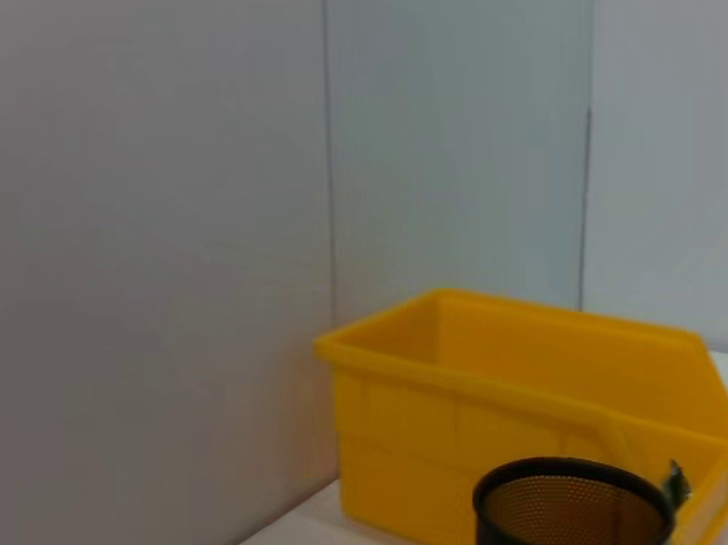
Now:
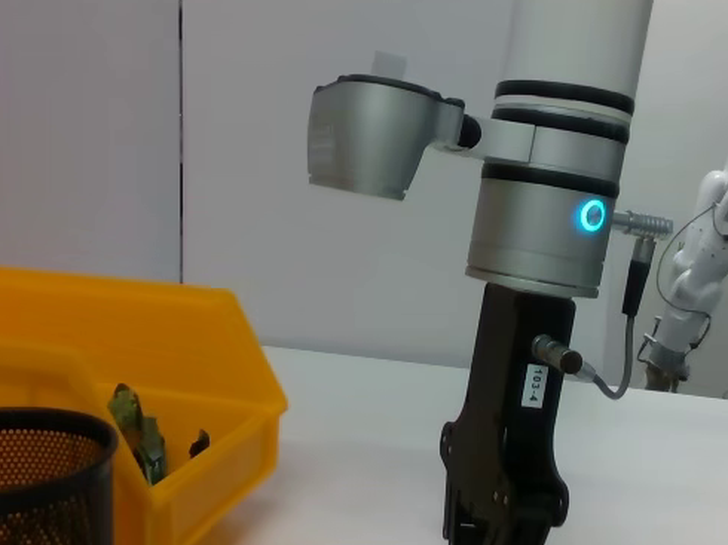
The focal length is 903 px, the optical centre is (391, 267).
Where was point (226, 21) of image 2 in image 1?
[642, 31]
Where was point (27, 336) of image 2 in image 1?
[504, 355]
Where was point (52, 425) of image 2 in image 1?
[598, 476]
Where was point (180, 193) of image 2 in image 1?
[587, 195]
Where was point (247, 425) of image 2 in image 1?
[722, 463]
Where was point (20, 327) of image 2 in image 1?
[498, 347]
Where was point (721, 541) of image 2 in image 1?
out of view
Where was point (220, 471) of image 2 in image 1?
[708, 509]
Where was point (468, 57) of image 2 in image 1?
out of view
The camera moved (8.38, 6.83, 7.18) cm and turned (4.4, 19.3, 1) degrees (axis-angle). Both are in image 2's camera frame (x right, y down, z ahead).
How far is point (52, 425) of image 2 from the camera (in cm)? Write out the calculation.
Same point in image 1: (598, 476)
Lens distortion: small
Corrected for the turn = (598, 476) rotated by (-4.4, -19.3, -1) degrees = (295, 545)
Shift in x = 295 - 52 = 243 px
Pixels from centre = 295 - 391 = -96 px
Depth = (focal length * move right - pixels from centre * move ahead) / shift = (903 * 8.38 - (-96) * 7.18) / 243 = (7567.14 - (-689.28)) / 243 = 8256.42 / 243 = 34.0 cm
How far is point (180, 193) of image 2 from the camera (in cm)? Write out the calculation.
Same point in image 1: (587, 195)
Lens distortion: small
Corrected for the turn = (587, 195) rotated by (-4.4, -19.3, -1) degrees = (278, 265)
Shift in x = 278 - 180 = 98 px
Pixels from centre = 278 - 391 = -113 px
Depth = (focal length * move right - pixels from centre * move ahead) / shift = (903 * 8.38 - (-113) * 7.18) / 98 = (7567.14 - (-811.34)) / 98 = 8378.48 / 98 = 85.5 cm
